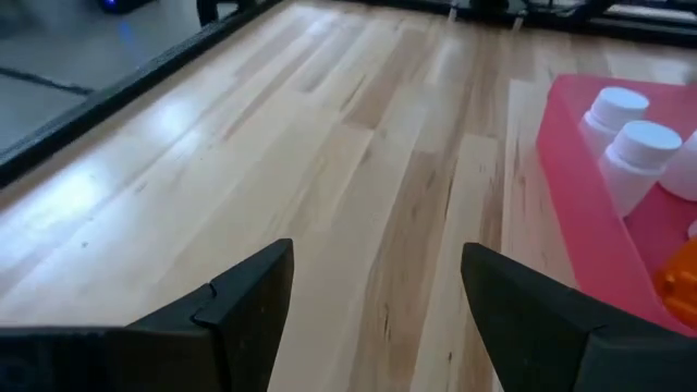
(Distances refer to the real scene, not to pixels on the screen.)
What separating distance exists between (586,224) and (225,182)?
0.282 m

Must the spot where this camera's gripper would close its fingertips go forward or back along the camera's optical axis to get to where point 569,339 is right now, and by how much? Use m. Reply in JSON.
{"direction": "back", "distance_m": 0.046}

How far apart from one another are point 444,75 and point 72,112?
423 millimetres

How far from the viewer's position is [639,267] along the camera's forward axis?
0.585 ft

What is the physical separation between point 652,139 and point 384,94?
0.260 meters

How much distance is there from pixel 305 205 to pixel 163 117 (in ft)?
0.677

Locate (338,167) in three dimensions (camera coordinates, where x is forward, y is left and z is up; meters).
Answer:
(0.329, 0.012, 0.030)

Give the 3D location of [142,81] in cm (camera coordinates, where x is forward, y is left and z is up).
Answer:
(40.5, 24.2, 13.7)

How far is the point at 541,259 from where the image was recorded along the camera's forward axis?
26.1cm

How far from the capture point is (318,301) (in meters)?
0.234

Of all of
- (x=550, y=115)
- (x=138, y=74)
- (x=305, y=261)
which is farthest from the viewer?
(x=138, y=74)

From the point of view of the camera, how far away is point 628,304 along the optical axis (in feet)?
0.608

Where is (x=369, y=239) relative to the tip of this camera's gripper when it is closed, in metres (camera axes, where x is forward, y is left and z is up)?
(0.161, -0.004, -0.011)

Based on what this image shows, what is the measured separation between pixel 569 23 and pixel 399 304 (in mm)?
599

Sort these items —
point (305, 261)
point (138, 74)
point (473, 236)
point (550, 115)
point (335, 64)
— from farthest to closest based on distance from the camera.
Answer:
point (335, 64) → point (138, 74) → point (550, 115) → point (473, 236) → point (305, 261)

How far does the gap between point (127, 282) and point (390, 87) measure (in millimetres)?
342

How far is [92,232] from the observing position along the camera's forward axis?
10.54 inches

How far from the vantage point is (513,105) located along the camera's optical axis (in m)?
0.414

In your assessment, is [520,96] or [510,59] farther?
[510,59]

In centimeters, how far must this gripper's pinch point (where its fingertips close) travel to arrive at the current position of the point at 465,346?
14.1

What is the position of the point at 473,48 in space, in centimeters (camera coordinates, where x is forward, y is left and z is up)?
(52.4, -18.3, 22.5)

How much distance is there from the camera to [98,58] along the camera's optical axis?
93.46 inches

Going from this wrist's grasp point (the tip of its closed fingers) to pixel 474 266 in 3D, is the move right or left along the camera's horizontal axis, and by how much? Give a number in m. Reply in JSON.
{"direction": "right", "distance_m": 0.024}

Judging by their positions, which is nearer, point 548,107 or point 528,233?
point 528,233

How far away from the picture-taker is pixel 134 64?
232.9 cm

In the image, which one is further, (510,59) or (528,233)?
(510,59)

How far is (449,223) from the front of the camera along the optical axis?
28.4 cm
